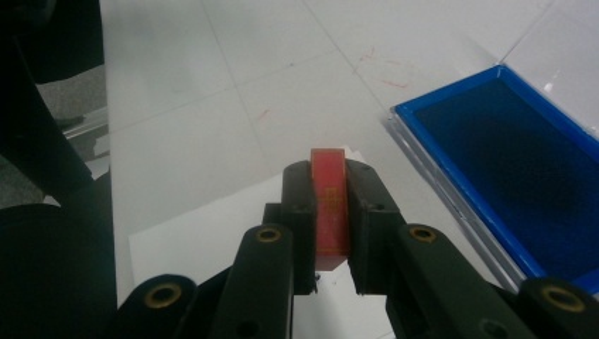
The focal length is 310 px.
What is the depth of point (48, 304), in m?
0.18
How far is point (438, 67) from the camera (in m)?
0.23
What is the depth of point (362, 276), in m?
0.08
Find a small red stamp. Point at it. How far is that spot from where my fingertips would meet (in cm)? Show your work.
Where the fingertips would meet: at (323, 187), depth ≈ 11.2 cm
Small red stamp: at (329, 205), depth ≈ 9.3 cm
Ahead = object depth - fingertip depth = 9.3 - 11.2 = -1.9 cm
Right of the fingertips ≈ 0.1 cm
Down from the fingertips ≈ 0.4 cm
Distance = √(ahead² + right² + down²) = √((-1.9)² + 0.1² + 0.4²) = 1.9 cm
